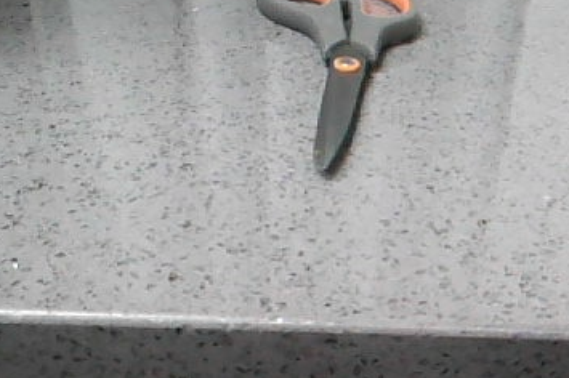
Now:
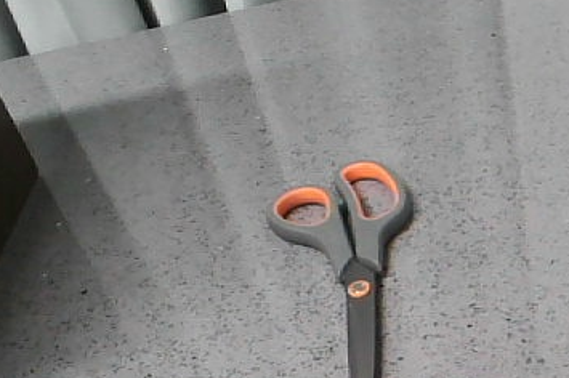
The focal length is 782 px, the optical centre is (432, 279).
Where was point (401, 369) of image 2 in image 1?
[376, 143]
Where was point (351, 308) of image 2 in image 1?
[333, 80]
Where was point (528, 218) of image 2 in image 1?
[544, 65]
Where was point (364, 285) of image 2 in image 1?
[354, 62]
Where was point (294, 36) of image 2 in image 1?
out of view
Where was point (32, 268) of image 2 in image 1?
out of view
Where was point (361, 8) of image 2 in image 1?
out of view
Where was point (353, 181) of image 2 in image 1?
out of view
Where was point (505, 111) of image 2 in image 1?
out of view
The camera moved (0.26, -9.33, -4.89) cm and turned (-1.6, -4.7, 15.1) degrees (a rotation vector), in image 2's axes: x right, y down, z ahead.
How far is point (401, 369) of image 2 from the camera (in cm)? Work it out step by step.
In image 1: (376, 143)
Lens distortion: small
Without the rotation = (376, 143) rotated by (1.6, 4.7, -15.1) degrees = (403, 132)
Shift in y = 132 - 369 = -237 px
Pixels from centre = 132 - 279 = -147 px
Depth = (focal length × move down - pixels from centre × move ahead) / shift = (782 × (-9.33) - (-147) × (-4.89)) / (-237) = (-7296.06 - 718.83) / (-237) = -8014.89 / (-237) = 33.8 cm
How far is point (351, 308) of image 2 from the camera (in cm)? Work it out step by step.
In image 1: (333, 80)
Lens distortion: small
Without the rotation = (333, 80) rotated by (1.6, 4.7, -15.1) degrees = (345, 83)
Shift in y = 83 - 308 = -225 px
Pixels from centre = 83 - 279 = -196 px
Depth = (focal length × move down - pixels from centre × move ahead) / shift = (782 × (-9.33) - (-196) × (-4.89)) / (-225) = (-7296.06 - 958.44) / (-225) = -8254.5 / (-225) = 36.7 cm
